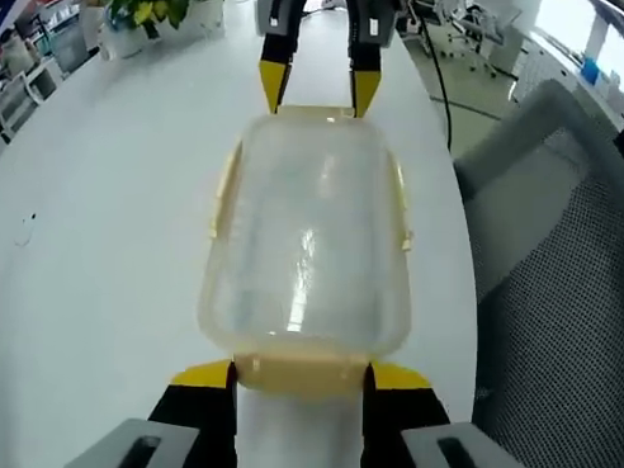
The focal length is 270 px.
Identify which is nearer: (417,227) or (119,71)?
(417,227)

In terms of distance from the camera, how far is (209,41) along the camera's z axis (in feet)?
1.66

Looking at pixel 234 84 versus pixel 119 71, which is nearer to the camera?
pixel 234 84

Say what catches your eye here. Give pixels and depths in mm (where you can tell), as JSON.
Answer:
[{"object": "mesh chair", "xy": [573, 306]}, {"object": "white table", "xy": [91, 268], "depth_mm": 215}, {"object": "container", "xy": [307, 242], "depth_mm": 187}]

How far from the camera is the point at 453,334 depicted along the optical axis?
193 millimetres

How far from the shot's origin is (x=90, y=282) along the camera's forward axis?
0.682ft

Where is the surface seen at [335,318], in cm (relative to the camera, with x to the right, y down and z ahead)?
(1.5, 5.2, 16.0)

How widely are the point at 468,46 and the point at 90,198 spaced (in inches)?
167.29

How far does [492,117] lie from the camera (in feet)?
5.85

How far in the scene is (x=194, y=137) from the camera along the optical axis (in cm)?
30.6

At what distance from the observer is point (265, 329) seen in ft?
0.51

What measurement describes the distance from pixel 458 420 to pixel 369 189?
8.21 inches

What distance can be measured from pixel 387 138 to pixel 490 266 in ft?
0.62

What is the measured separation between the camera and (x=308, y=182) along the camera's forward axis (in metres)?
0.21

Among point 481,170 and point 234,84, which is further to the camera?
point 234,84

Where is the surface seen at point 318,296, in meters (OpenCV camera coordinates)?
(0.004, 0.039, 0.168)

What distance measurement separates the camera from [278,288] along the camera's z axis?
17.0 cm

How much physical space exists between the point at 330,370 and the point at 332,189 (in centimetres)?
13.8
